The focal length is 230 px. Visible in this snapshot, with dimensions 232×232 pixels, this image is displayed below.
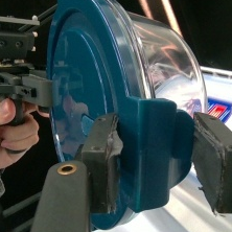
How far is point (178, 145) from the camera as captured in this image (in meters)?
0.098

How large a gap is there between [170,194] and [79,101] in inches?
14.00

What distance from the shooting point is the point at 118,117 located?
100 millimetres

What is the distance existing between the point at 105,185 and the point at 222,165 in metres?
0.038

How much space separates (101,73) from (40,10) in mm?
1072

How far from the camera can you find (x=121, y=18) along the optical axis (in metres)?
0.108

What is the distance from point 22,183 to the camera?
1297mm

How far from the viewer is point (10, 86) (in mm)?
228

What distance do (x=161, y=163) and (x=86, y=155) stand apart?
1.42 inches

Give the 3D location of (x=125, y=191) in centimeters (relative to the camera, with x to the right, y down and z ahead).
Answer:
(0.5, 3.4, 10.0)

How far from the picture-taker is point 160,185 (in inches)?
3.75

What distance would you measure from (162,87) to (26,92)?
144 millimetres

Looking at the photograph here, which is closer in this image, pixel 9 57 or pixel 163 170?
pixel 163 170

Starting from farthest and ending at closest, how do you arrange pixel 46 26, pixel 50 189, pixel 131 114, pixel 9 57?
pixel 46 26, pixel 9 57, pixel 131 114, pixel 50 189

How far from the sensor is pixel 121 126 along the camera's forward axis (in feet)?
0.322

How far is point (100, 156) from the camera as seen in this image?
0.071 m

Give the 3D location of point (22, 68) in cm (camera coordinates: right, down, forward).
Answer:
(-11.1, -5.7, 28.2)

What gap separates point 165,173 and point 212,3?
1.374 metres

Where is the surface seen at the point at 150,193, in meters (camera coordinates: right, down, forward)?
(0.015, 0.033, 0.095)

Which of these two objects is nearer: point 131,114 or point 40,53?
point 131,114

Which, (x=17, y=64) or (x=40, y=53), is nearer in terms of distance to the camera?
(x=17, y=64)

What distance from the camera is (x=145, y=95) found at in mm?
94

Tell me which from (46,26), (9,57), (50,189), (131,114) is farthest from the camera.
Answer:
(46,26)
